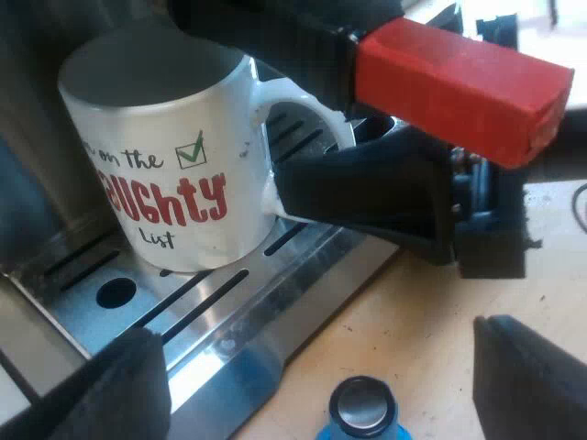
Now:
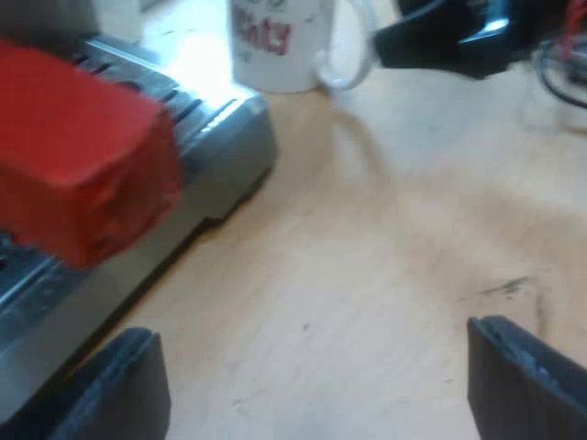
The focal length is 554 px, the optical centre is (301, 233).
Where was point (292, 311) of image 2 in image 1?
[531, 282]
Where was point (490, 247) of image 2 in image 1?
out of view
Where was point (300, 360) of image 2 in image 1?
[541, 324]
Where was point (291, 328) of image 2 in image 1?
[531, 296]
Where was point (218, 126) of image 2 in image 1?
hidden
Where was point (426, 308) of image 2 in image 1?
out of view
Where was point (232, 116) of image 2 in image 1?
hidden
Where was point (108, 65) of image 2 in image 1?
hidden
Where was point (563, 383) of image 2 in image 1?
on the gripper
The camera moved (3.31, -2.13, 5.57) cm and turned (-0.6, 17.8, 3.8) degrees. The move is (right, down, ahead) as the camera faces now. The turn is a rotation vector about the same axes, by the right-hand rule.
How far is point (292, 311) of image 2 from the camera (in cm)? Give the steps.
Same point in image 1: (531, 282)
Lens distortion: small
With the camera's turn undone = (531, 282) rotated by (0.6, -17.8, -3.8) degrees = (349, 264)
Disparity in x = 349 - 292 = 57 px
Pixels from centre = 349 - 301 = 48 px
Depth = (focal length * move right - pixels from centre * move ahead) / disparity = (554 * 3.31 - 48 * 5.57) / 57 = (1833.74 - 267.36) / 57 = 1566.38 / 57 = 27.5 cm
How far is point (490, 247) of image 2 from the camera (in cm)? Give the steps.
Same point in image 1: out of view, so can't triangulate
Depth by eye ≈ 32.7 cm
